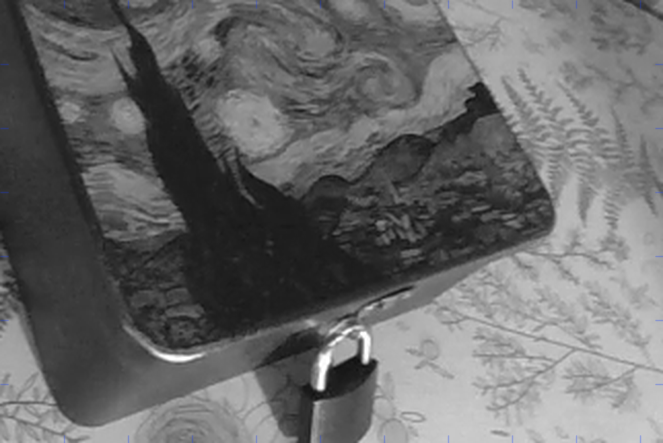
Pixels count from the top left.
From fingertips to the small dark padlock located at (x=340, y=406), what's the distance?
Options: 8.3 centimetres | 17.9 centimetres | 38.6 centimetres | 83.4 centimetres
17.9 centimetres

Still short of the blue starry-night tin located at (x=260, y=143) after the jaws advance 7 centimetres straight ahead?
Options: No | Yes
Yes

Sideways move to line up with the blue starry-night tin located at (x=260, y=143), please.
1.0 centimetres to the left

